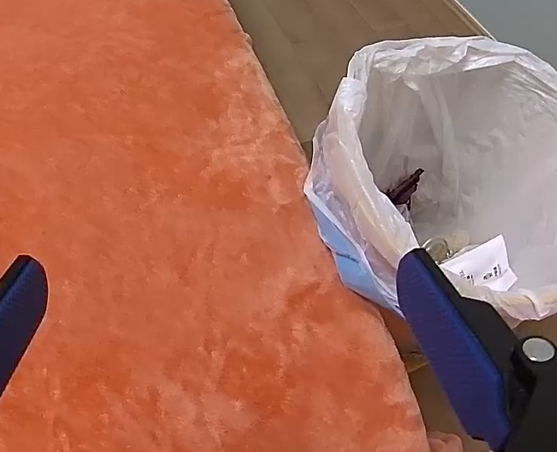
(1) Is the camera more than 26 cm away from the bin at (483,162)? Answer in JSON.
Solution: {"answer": true}
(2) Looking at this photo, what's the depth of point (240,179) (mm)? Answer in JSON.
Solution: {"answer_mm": 334}
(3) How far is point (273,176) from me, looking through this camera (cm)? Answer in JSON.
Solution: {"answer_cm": 34.0}
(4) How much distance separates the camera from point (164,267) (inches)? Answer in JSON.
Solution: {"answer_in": 11.6}
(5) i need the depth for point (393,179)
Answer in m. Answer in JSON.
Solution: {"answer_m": 0.503}
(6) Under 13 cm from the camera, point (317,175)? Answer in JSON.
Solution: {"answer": false}
